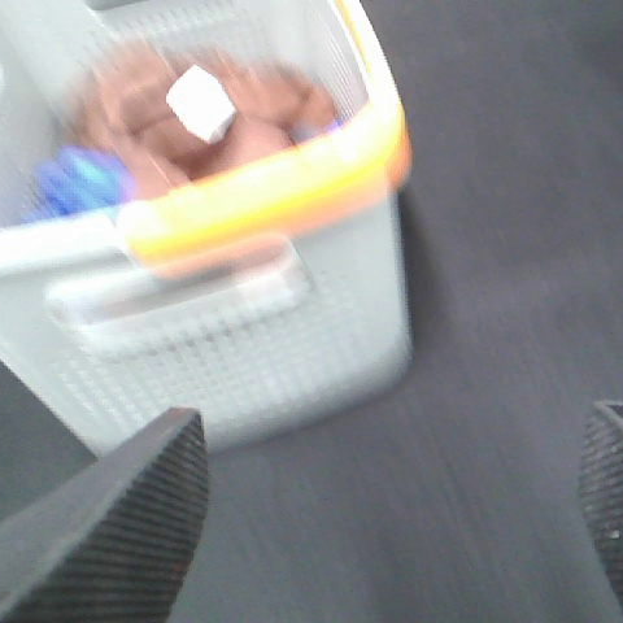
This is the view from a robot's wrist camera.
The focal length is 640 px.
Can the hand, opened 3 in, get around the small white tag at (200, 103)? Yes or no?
Yes
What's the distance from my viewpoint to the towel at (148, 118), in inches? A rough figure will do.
Approximately 19 in
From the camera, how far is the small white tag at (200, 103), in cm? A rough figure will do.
Approximately 45 cm
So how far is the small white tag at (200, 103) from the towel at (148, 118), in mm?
Approximately 47 mm
